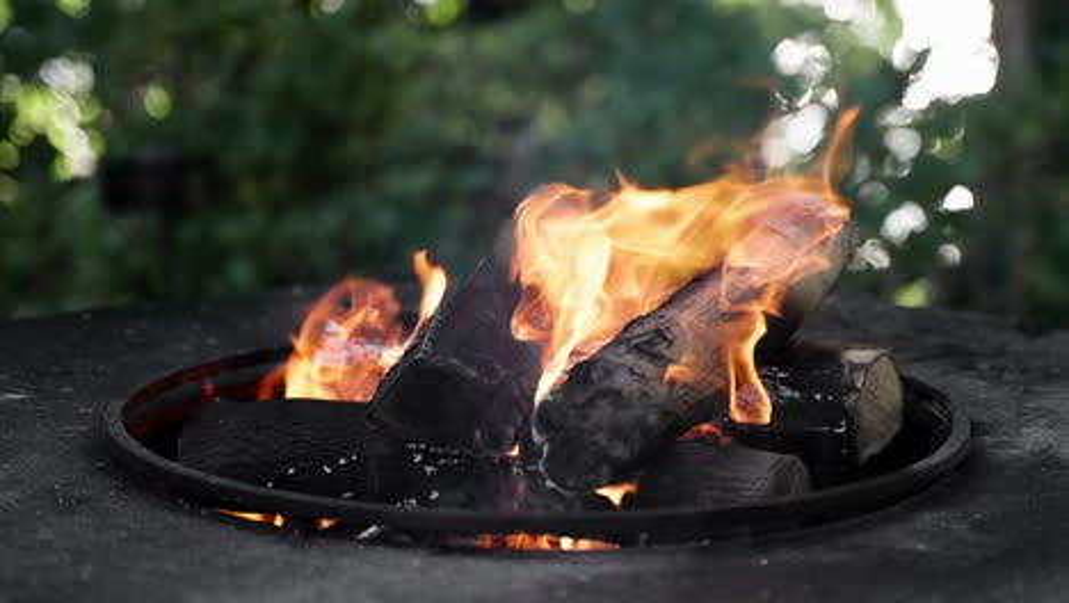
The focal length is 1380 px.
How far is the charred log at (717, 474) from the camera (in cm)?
211.3
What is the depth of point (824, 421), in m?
2.447
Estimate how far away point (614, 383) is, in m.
2.129
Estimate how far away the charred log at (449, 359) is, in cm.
228.7
